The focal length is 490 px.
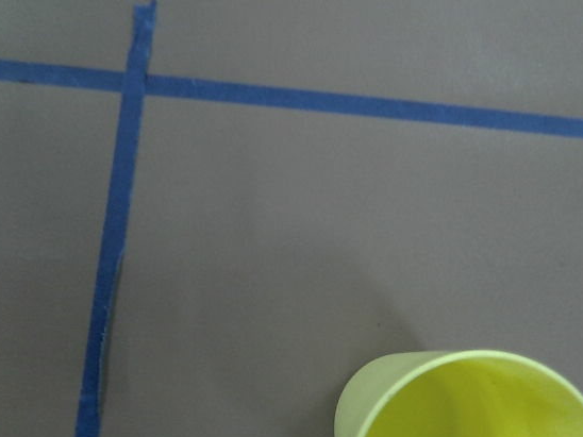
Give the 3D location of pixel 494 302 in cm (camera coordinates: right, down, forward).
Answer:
(9.0, 3.7, 21.7)

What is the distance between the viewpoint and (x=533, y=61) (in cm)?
23.5

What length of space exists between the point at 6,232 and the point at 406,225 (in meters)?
0.170

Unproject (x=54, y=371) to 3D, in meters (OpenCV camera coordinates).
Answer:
(-0.095, 0.062, 0.202)

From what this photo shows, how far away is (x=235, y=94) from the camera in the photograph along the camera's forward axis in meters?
0.225

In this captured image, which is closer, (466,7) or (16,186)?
(16,186)

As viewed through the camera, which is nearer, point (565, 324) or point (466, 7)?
point (565, 324)

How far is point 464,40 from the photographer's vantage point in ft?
0.770

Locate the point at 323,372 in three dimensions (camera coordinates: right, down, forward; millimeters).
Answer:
(14, 65, 208)

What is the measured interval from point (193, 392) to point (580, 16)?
25.4 cm

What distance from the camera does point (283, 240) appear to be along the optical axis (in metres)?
0.215

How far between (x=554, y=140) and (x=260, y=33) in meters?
0.147

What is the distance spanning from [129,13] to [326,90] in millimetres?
96

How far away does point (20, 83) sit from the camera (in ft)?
0.723

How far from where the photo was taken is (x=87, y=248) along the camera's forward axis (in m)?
0.211

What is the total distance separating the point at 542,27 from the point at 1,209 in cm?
26.1

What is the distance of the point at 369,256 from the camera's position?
216mm

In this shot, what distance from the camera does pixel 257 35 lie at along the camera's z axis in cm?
23.0

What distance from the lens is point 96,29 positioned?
226 millimetres

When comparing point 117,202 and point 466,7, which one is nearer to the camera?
point 117,202

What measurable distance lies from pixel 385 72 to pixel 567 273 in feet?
0.407
